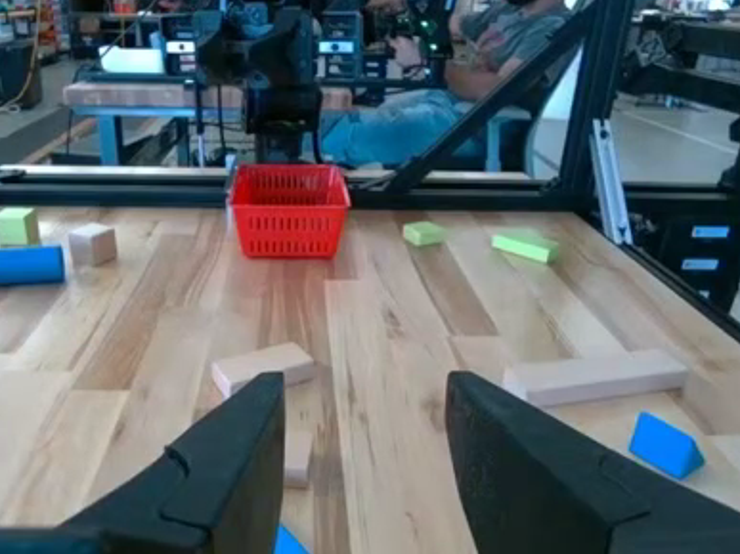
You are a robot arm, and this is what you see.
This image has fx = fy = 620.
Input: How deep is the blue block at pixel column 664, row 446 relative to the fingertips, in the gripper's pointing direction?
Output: I'd say 0.196 m.
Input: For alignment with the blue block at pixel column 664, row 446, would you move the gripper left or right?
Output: Right!
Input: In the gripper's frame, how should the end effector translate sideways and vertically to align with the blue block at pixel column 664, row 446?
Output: Move 0.181 m right and 0.139 m down.
